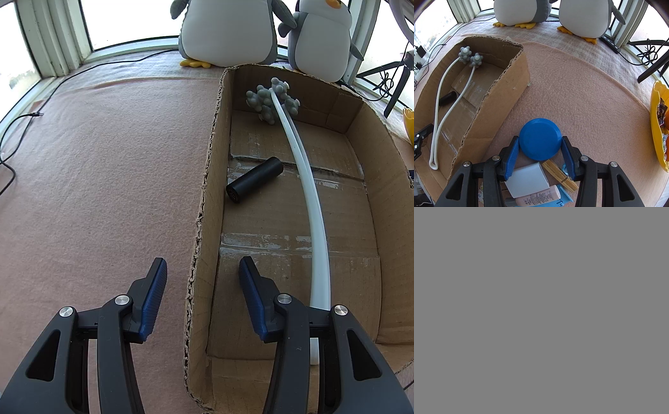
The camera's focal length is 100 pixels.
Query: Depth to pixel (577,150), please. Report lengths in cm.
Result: 8.6 centimetres
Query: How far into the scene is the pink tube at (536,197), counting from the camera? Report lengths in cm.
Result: 7.8 centimetres
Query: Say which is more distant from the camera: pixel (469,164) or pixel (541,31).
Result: Pixel (541,31)
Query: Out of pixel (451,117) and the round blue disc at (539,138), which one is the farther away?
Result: Pixel (451,117)
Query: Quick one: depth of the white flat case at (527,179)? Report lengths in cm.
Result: 8.7 centimetres
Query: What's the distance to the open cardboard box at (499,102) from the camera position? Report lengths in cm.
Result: 9.4 centimetres
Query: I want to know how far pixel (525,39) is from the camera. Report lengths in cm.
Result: 19.9 centimetres
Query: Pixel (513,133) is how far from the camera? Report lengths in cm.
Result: 12.6 centimetres
